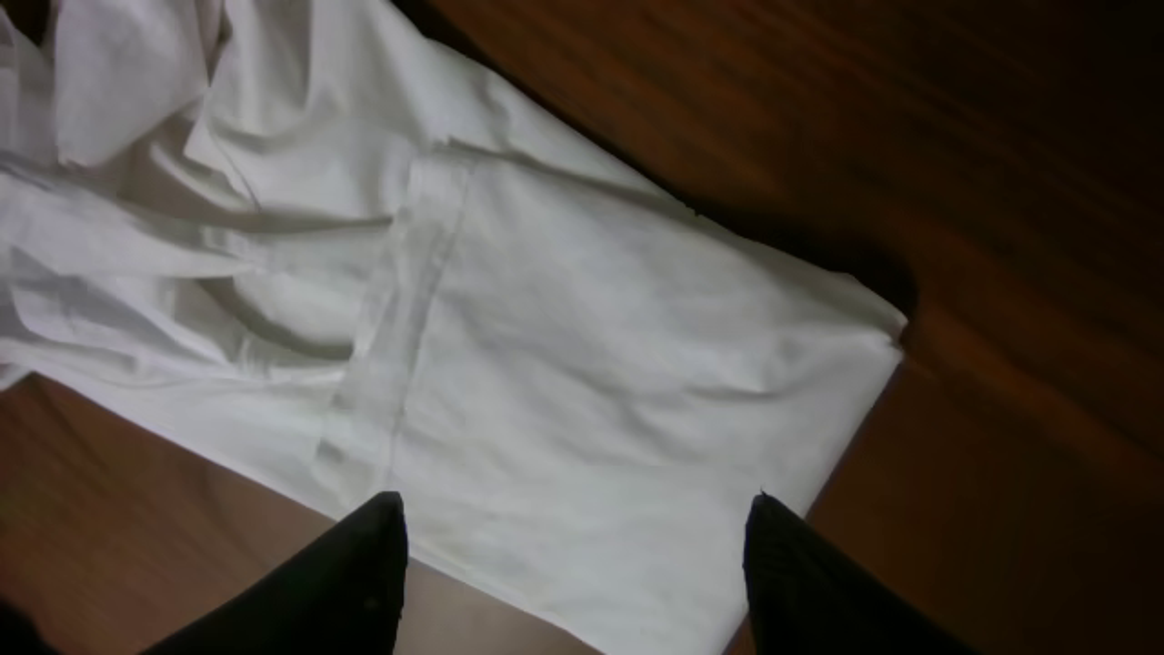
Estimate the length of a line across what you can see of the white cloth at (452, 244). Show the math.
Physical size ~ 20.8 cm
Opposite edges: (324, 512), (523, 97)
Apparent size = sqrt((523 - 324)**2 + (512 - 97)**2) = 460 px
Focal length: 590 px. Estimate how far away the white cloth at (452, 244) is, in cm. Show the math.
Distance from the camera = focal length * physical size / apparent size = 590 * 20.8 / 460 = 26.7 cm
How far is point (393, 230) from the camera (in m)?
0.249
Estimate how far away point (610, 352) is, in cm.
24.3
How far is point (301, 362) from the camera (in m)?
0.261
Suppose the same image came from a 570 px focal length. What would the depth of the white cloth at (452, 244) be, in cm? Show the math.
Distance from the camera = focal length * physical size / apparent size = 570 * 20.8 / 460 = 25.8 cm
